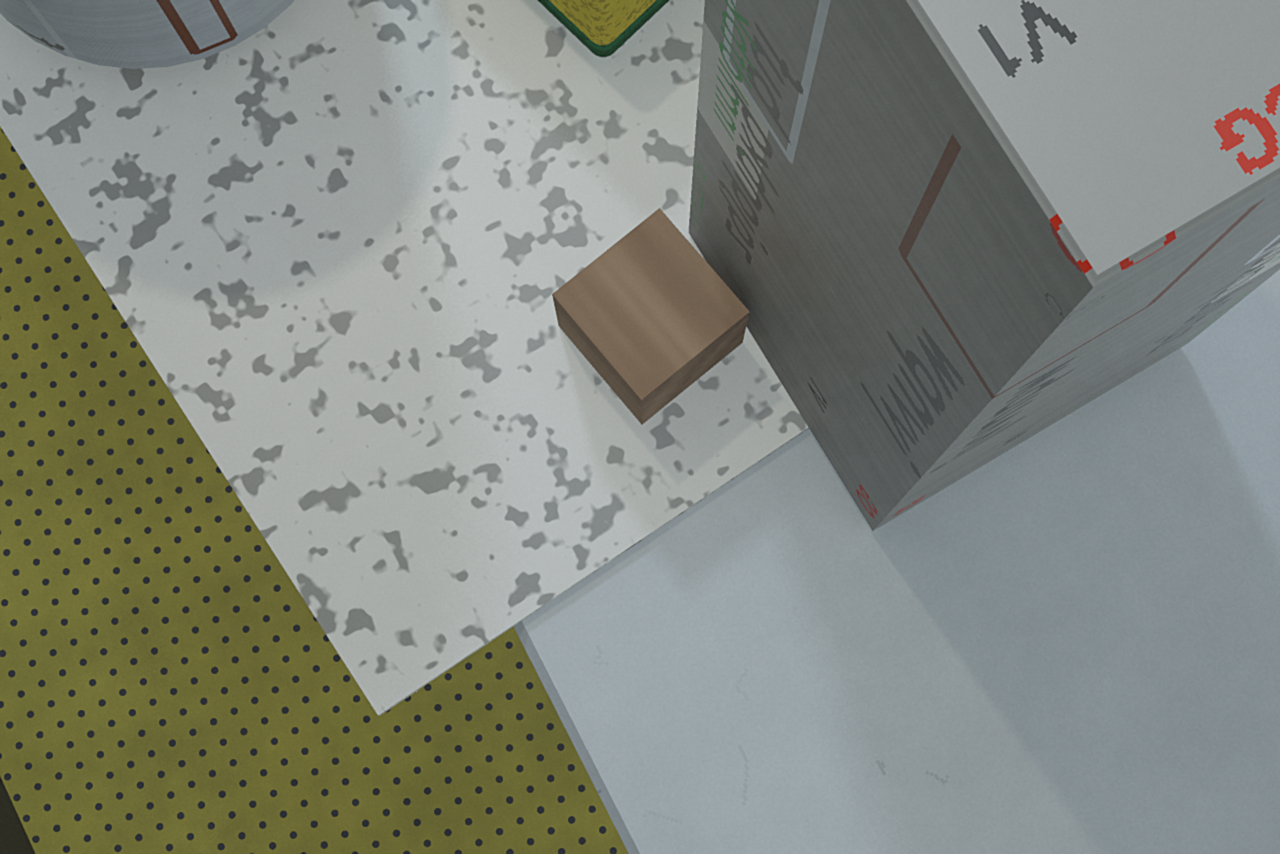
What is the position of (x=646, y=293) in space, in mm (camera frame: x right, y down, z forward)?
(1, -25, 369)

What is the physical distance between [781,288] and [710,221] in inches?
1.33

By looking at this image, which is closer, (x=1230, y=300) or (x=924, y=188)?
(x=924, y=188)

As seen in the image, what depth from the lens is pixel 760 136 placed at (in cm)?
29.3

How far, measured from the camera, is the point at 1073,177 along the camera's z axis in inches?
7.70

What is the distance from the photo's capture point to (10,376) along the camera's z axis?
4.042ft

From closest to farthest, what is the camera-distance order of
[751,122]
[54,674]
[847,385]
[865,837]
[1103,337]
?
1. [1103,337]
2. [751,122]
3. [847,385]
4. [865,837]
5. [54,674]

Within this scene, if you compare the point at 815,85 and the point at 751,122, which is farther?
the point at 751,122

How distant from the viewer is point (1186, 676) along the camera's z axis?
385 millimetres

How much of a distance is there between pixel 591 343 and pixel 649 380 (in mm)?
14

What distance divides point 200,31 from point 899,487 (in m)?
0.17

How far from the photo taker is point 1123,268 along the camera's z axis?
0.20 metres

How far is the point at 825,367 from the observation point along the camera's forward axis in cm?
34.2

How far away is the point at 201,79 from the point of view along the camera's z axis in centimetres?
40.5

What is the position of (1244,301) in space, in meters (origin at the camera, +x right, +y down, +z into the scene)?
(0.124, -0.026, 0.398)

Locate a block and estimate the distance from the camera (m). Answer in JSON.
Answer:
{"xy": [650, 316], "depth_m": 0.368}

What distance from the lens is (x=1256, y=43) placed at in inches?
7.80

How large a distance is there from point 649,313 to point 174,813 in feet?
2.95
